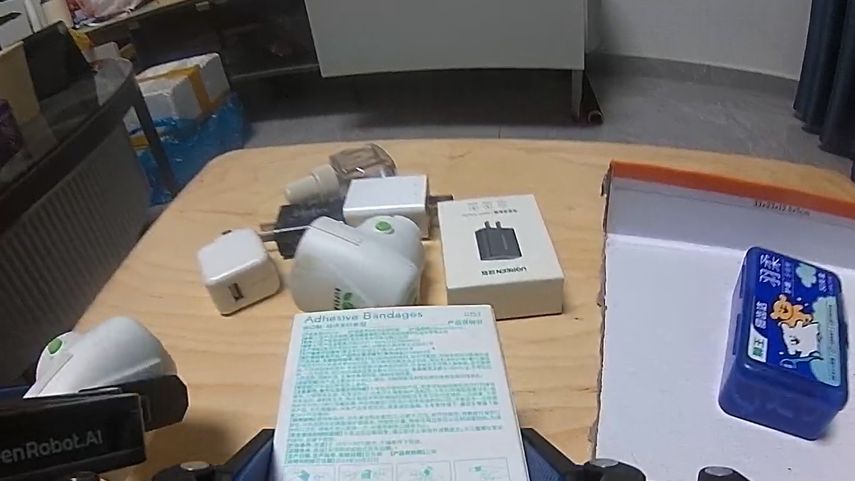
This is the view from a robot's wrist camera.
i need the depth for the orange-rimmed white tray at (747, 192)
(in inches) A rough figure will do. Estimated at 9 in.
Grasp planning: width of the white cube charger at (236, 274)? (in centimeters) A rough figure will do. About 4 cm across.
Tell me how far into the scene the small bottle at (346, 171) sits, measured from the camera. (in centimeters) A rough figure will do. I'd estimate 33 cm.
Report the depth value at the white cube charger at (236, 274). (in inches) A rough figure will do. Somewhere near 11 in.
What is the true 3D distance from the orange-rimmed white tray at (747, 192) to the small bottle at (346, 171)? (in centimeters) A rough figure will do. Around 25 cm.
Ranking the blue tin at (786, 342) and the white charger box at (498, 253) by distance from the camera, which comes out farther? Probably the white charger box.
